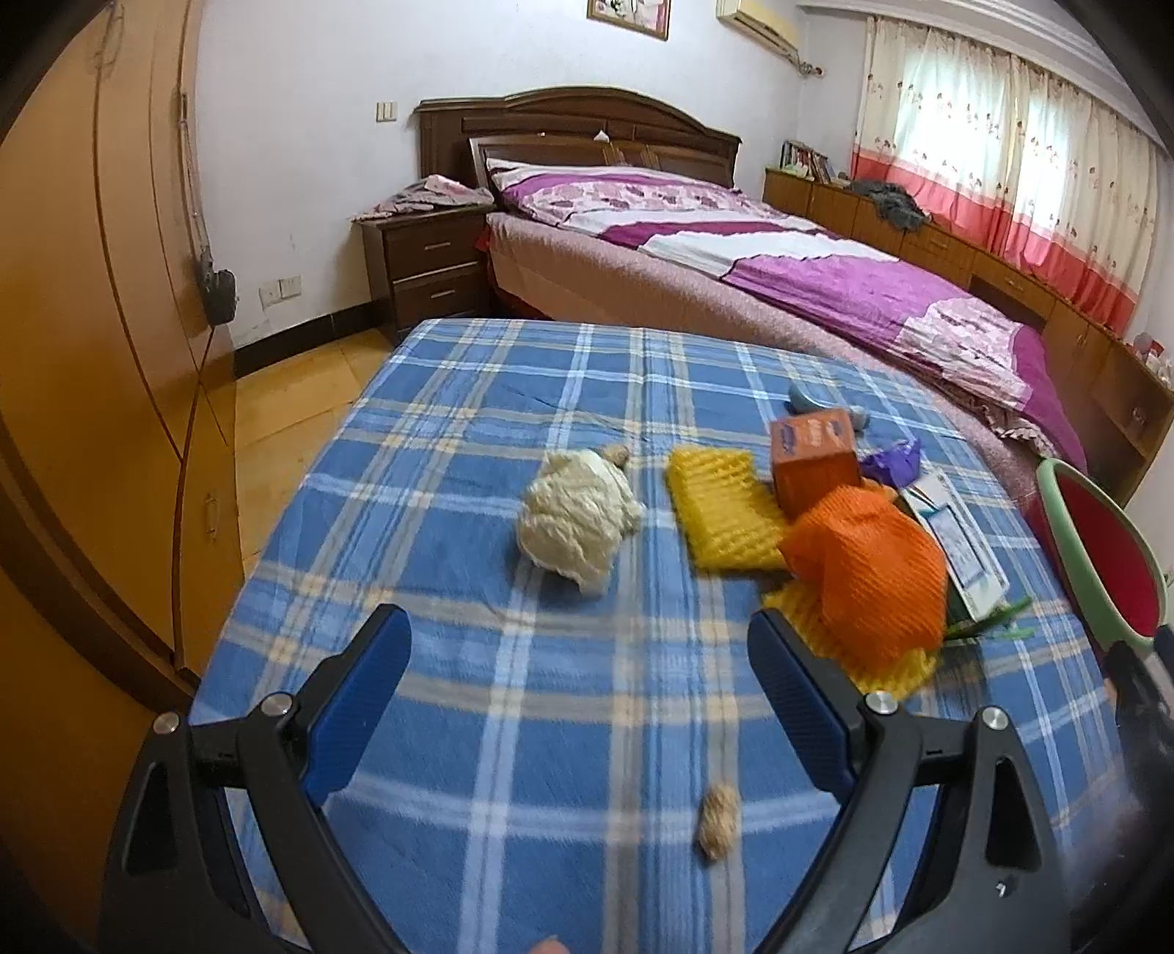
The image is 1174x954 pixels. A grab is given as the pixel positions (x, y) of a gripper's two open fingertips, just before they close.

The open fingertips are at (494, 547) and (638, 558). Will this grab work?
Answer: Yes

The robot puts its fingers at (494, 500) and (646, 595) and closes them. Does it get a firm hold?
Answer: Yes

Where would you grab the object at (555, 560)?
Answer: [[495, 528], [639, 538]]

